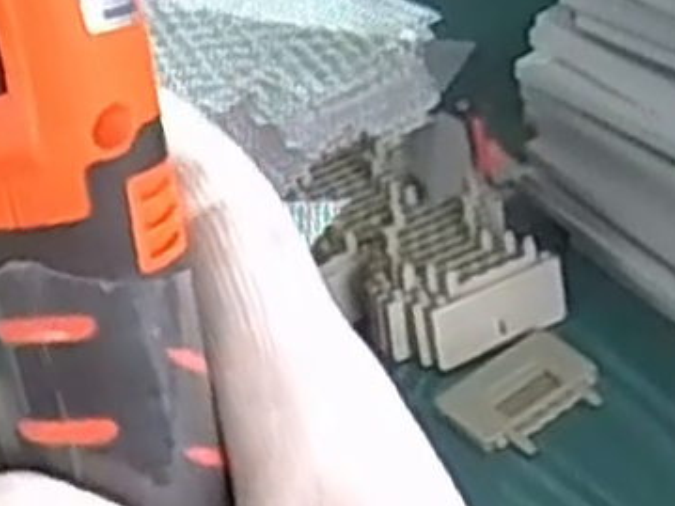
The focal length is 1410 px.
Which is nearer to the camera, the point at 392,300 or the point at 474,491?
the point at 392,300

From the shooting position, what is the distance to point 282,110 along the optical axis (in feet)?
2.774

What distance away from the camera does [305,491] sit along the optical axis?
22.6cm

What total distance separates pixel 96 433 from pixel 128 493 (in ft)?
0.040

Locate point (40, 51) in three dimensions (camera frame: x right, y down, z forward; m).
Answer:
(-0.037, -0.025, 0.175)

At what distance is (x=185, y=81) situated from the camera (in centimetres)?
86.1

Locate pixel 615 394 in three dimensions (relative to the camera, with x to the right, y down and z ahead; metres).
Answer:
(0.163, 0.085, 0.879)

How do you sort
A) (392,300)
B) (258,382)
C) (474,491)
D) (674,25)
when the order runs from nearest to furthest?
(258,382), (674,25), (392,300), (474,491)

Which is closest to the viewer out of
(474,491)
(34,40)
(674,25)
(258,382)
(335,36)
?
(34,40)

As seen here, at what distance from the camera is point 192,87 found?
2.820ft

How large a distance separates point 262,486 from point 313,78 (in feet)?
2.133

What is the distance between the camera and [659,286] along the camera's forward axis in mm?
819

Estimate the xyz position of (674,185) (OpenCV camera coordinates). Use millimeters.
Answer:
(169, -34, 758)

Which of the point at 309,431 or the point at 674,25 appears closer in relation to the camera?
the point at 309,431

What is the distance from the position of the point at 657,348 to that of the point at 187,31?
1.131 feet

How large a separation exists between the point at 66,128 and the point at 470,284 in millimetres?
623

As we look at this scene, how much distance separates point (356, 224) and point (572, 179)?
0.406 feet

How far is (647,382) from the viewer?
2.815 feet

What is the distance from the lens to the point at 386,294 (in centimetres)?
80.3

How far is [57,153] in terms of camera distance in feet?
0.594

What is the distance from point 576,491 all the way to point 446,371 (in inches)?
6.98

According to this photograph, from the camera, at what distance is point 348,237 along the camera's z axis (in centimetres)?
82.2
